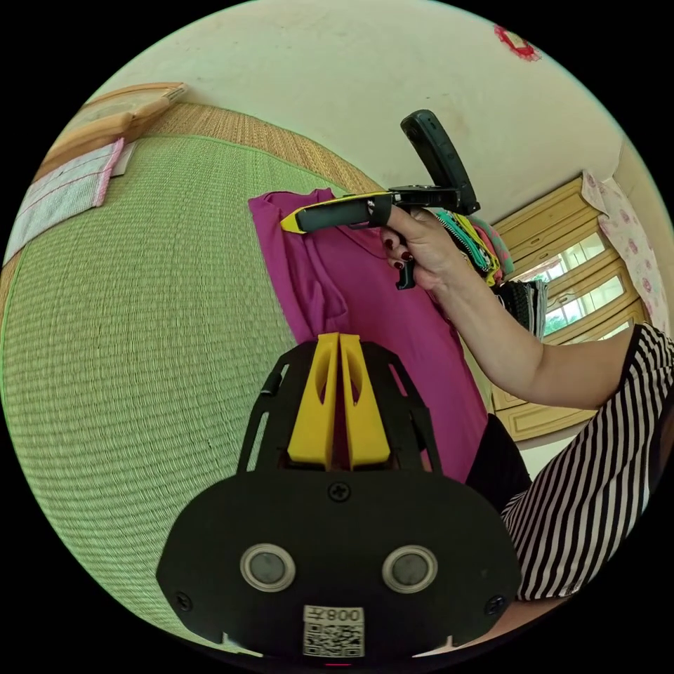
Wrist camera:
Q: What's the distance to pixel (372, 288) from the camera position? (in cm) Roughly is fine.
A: Depth: 43 centimetres.
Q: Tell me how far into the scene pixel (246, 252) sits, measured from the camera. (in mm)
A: Maybe 251 millimetres.
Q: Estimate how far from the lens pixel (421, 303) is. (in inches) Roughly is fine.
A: It's roughly 24 inches from the lens.
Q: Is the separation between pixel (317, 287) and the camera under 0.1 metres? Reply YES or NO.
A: NO.
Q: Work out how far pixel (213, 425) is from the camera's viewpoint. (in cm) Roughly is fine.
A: That's 16 centimetres.
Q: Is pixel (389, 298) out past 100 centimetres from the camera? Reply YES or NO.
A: NO.
